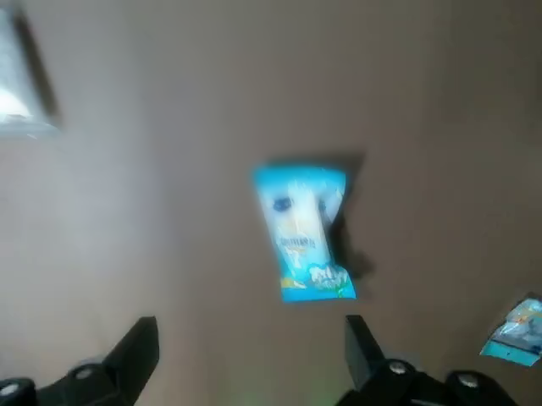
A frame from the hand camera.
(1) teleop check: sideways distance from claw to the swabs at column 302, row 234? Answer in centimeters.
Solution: Estimate: 4.1 cm to the right.
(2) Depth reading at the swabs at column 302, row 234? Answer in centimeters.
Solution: Close to 35.6 cm.
